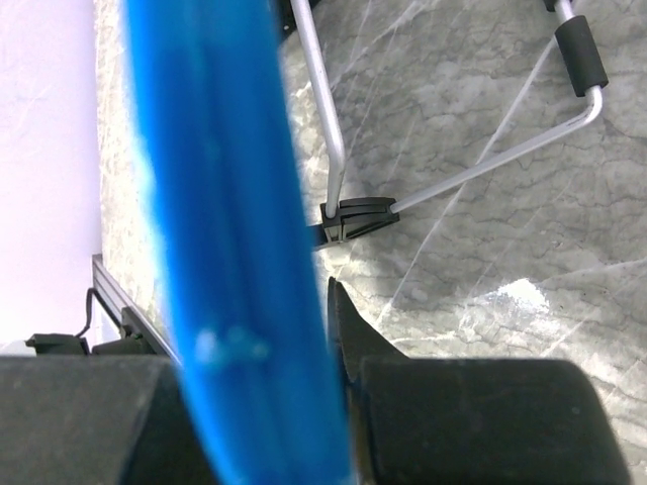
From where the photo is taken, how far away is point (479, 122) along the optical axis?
0.18 meters

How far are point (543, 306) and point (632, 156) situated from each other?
0.07 metres

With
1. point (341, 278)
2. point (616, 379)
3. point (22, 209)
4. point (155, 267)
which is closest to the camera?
point (616, 379)

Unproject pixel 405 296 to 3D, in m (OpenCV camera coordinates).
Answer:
(0.041, 0.031, 0.220)

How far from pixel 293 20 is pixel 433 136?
5.26 inches

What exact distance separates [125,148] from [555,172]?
558 mm

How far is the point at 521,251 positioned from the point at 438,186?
0.05m

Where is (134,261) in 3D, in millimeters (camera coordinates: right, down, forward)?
(-285, 30, 573)

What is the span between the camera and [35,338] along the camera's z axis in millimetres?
452

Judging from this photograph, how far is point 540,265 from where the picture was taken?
166 mm

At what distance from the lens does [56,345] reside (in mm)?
465

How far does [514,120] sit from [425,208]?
0.06 m

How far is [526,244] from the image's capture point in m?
0.17

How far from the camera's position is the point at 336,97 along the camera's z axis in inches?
9.56

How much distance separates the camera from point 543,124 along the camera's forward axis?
159 millimetres

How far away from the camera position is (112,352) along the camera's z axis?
508mm

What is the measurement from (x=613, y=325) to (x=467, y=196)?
0.08 metres

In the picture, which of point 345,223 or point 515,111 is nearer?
point 515,111

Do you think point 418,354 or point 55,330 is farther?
point 55,330

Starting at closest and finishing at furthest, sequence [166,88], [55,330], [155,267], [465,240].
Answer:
[166,88], [465,240], [155,267], [55,330]

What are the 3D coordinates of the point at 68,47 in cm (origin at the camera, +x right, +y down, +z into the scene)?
(-42.0, -30.7, 62.6)

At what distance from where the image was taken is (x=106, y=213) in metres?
0.66

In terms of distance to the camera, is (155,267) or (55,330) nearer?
(155,267)
